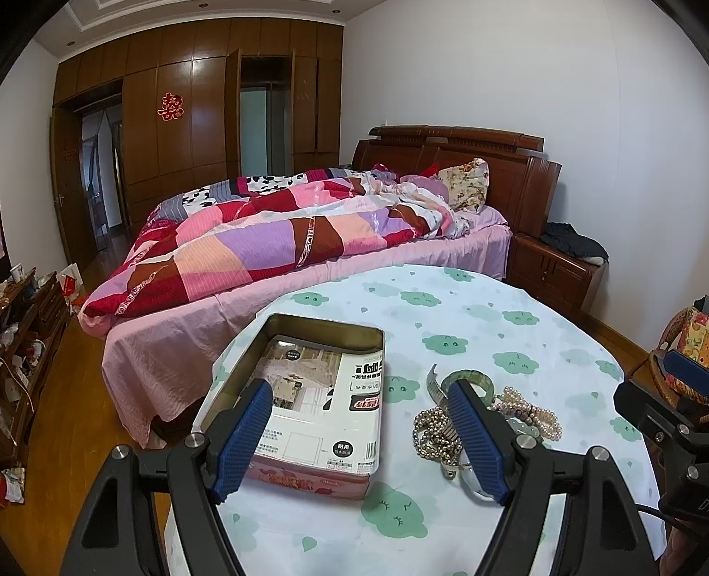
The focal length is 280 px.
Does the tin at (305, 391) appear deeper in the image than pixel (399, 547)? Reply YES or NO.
YES
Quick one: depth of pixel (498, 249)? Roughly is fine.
approximately 138 centimeters
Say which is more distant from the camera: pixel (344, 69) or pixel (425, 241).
pixel (344, 69)
